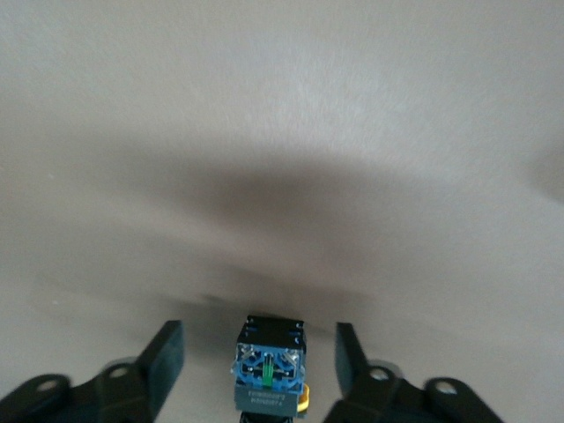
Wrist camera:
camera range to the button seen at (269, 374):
6.7 inches
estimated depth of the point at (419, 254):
7.0 inches
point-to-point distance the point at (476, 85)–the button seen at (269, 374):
6.8 inches
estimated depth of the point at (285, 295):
7.4 inches
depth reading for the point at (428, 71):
6.3 inches
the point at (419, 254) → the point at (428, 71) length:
3.6 inches
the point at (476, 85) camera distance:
6.3 inches
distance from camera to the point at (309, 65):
6.5 inches
